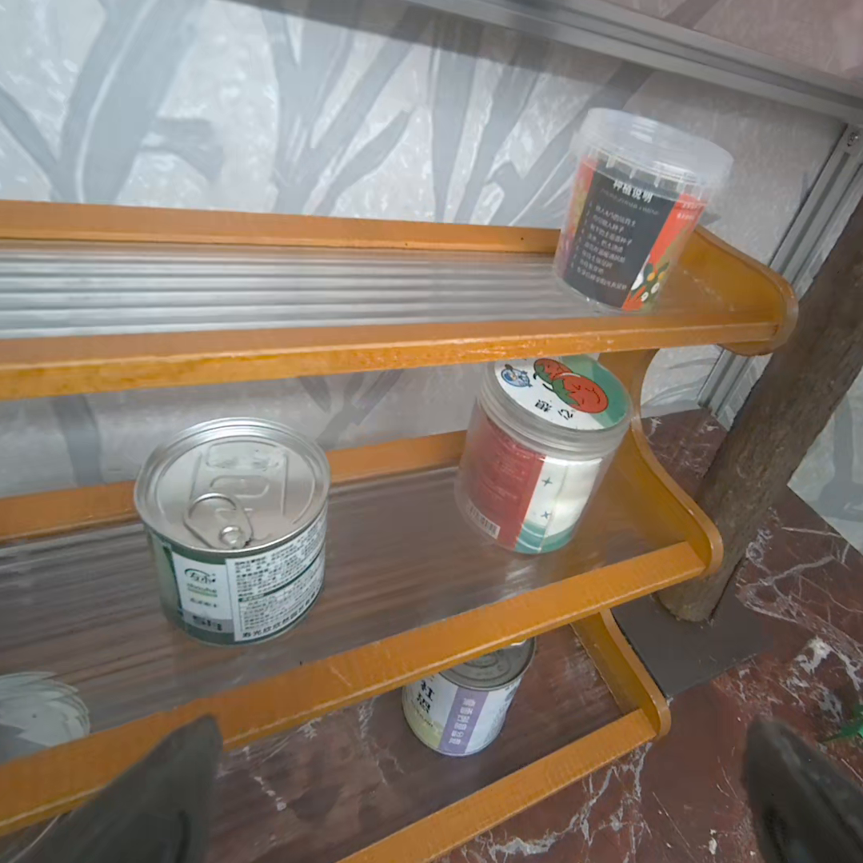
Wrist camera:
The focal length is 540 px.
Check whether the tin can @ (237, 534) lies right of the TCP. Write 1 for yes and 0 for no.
0

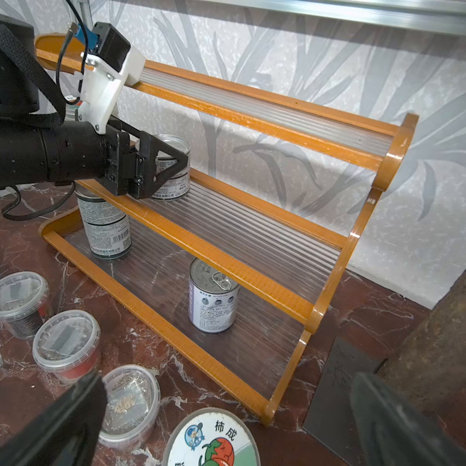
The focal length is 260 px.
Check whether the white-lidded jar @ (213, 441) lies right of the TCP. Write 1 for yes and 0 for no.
0

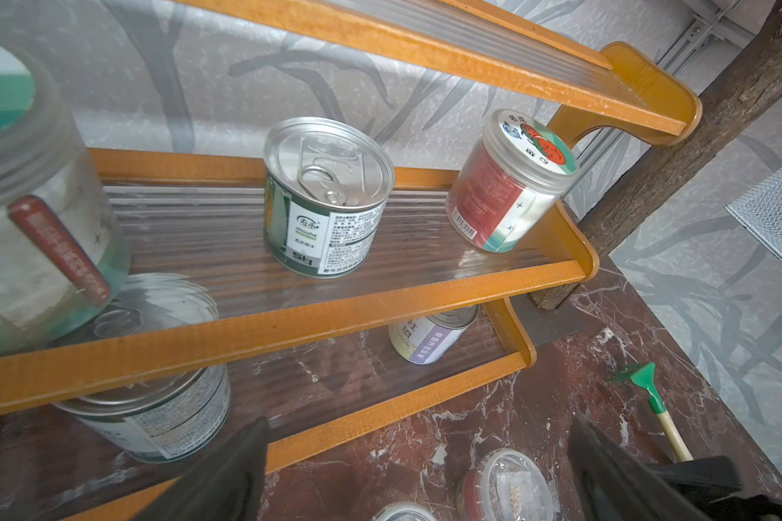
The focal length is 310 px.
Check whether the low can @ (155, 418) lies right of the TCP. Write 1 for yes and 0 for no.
0

